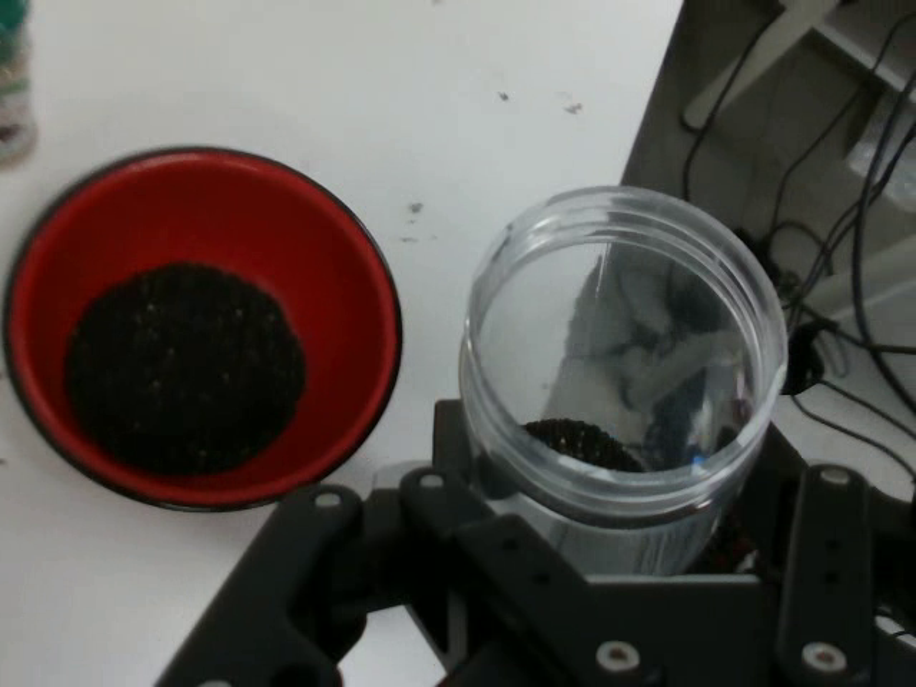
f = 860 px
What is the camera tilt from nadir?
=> around 28°
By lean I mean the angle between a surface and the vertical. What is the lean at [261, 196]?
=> around 18°
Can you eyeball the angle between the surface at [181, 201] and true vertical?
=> around 22°
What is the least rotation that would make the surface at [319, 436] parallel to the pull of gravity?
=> around 19°
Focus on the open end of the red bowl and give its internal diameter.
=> around 14.2 cm
